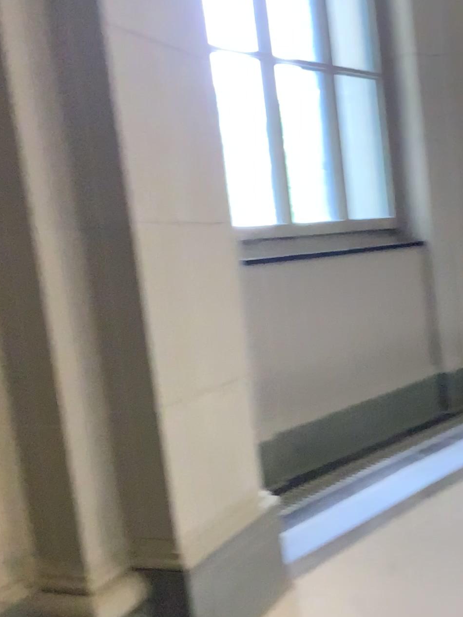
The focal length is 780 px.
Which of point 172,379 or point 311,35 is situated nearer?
point 172,379

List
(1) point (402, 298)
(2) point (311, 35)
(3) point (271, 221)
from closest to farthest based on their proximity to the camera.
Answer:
(3) point (271, 221) → (2) point (311, 35) → (1) point (402, 298)

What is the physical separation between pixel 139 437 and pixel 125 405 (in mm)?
101

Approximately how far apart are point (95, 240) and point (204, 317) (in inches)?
17.6

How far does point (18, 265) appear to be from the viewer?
6.76 ft

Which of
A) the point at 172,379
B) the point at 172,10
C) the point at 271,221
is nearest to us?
the point at 172,379

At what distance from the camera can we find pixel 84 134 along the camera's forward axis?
213cm

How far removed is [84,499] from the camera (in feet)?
6.87

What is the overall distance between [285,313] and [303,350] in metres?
0.24

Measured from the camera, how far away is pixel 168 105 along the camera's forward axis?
2.36 meters

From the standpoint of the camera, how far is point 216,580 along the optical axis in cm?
225

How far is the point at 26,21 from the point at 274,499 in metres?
1.80

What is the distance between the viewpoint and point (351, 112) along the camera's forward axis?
472 centimetres

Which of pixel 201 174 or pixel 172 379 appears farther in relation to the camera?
pixel 201 174

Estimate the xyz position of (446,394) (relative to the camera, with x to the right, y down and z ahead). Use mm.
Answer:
(1347, 535, 4862)

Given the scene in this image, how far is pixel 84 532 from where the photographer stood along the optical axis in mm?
2090

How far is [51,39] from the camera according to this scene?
7.08 feet

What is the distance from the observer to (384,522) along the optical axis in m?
3.21

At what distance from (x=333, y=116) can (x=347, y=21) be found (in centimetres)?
62

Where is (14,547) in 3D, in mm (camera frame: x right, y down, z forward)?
(-597, 658, 2117)

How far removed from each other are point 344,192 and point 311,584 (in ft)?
8.16

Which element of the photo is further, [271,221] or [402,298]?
[402,298]

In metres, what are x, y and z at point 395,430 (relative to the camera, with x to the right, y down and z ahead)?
(0.94, 0.70, 4.42)
